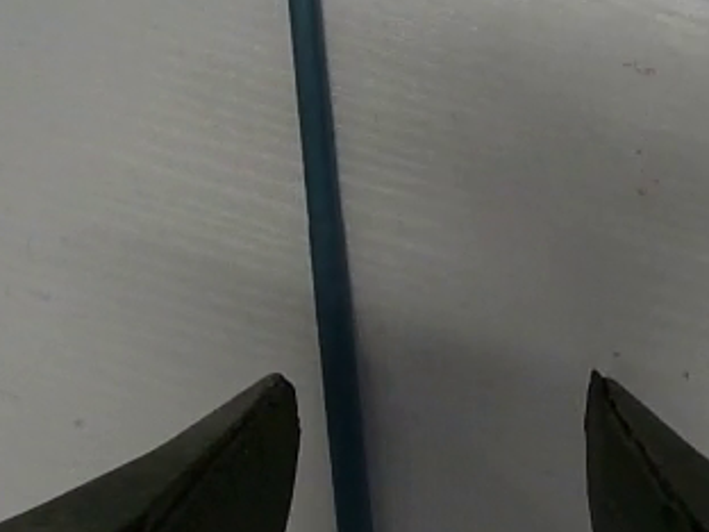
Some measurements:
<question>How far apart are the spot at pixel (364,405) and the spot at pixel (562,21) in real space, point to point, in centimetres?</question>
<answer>8.2 centimetres</answer>
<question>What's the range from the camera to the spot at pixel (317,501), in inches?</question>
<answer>7.3 inches</answer>
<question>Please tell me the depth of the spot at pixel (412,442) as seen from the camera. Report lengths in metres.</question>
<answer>0.178 metres</answer>
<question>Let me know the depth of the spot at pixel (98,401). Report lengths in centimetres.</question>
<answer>19.0 centimetres</answer>
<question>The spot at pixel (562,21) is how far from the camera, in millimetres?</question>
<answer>150 millimetres</answer>
